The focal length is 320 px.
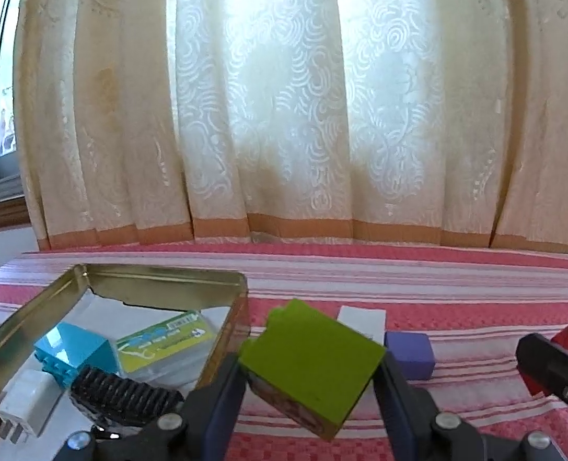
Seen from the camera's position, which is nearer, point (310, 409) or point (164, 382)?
point (310, 409)

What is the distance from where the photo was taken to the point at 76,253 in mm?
464

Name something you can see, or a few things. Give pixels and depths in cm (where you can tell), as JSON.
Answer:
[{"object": "white box", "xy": [362, 322]}, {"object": "card pack", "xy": [166, 343], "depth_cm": 20.3}, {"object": "teal block", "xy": [75, 354], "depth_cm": 18.0}, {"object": "white plug", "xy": [28, 406]}, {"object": "green block", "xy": [313, 367], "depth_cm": 9.0}, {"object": "purple block", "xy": [409, 354], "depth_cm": 21.3}]

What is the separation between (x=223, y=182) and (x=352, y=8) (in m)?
0.328

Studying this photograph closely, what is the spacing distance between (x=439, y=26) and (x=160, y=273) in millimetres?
489

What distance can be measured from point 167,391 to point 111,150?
41.4 cm

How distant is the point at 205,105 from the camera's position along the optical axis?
15.72 inches

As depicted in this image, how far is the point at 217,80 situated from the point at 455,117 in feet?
1.158

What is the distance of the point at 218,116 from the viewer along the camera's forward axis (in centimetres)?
40.9

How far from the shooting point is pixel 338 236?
0.485 m

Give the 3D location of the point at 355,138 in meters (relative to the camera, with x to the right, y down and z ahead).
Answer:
(0.102, -0.140, 0.453)

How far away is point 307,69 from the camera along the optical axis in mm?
386

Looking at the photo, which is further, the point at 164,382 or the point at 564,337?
the point at 164,382

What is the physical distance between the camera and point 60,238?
489mm

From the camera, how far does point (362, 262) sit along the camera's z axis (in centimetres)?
42.3

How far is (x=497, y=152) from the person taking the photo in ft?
1.391

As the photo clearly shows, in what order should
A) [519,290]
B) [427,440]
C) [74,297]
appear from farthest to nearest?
[519,290]
[74,297]
[427,440]

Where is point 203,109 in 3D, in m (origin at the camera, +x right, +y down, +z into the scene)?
(-0.109, -0.165, 0.402)
